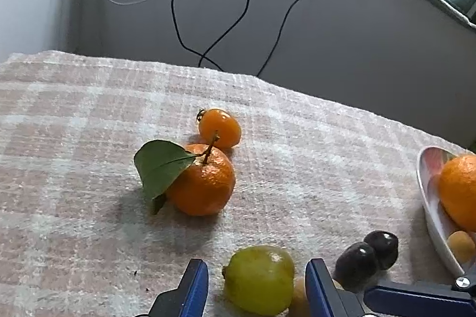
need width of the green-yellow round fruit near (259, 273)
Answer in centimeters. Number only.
3.1

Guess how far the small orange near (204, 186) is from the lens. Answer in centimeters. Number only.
14.0

